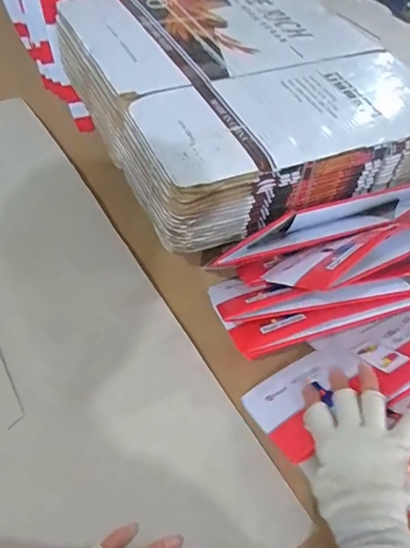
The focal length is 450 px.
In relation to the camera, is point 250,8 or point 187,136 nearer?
point 187,136

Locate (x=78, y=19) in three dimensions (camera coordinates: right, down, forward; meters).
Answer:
(-0.197, -0.399, 0.761)

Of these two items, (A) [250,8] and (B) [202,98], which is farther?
(A) [250,8]

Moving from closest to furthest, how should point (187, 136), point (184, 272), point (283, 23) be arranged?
point (187, 136) → point (184, 272) → point (283, 23)

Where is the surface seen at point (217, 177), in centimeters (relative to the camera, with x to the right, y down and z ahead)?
(1.5, -10.5, 50.4)

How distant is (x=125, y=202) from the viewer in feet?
2.309

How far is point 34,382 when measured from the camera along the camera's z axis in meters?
0.547

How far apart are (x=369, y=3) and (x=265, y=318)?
1.062m

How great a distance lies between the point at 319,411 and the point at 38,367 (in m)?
0.344

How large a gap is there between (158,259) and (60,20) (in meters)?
0.449

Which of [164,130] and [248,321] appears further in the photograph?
[164,130]

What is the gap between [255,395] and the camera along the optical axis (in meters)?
0.474

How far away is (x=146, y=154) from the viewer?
21.65 inches

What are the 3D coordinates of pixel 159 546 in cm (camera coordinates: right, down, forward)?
(-3.9, 23.5, 37.0)

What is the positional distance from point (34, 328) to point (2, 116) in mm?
392

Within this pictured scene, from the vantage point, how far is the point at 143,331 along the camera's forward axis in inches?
19.89

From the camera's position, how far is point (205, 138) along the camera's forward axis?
1.774 feet

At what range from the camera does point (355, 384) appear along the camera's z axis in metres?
0.423

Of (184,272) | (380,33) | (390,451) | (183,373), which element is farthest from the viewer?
(380,33)

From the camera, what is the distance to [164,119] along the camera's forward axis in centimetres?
56.6

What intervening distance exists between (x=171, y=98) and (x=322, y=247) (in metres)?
0.269

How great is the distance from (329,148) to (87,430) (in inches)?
16.94

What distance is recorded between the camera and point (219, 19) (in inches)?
29.59
